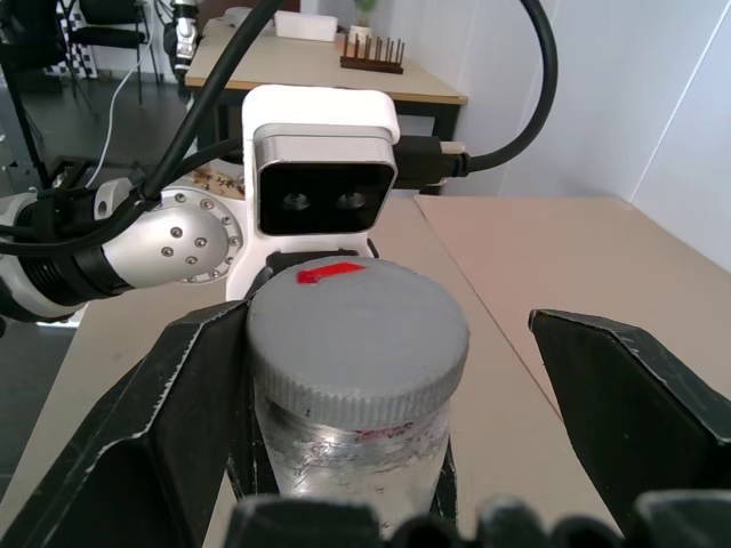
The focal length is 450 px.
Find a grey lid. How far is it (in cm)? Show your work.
Position in the image: (361, 348)
Edge pixels: (248, 332), (465, 354)
Span in pixels = √((465 − 248)² + (354 − 332)²) = 218 px
Physical span ≈ 4.2 cm
Depth = focal length × physical span / span in pixels = 450 × 4.2 / 218 = 8.7 cm
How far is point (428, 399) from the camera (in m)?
0.079
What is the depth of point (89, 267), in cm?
21.8
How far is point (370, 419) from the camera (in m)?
0.076
